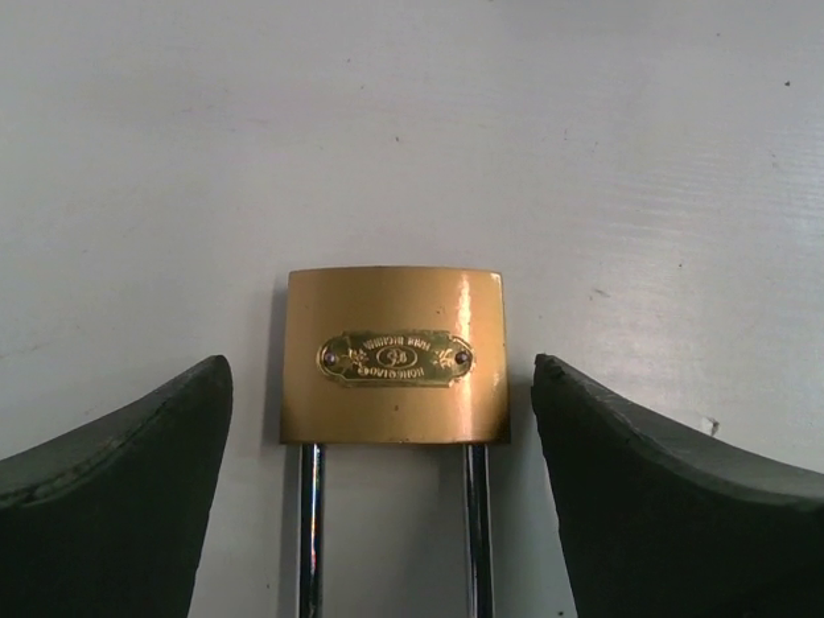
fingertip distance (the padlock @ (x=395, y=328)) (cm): 1.4
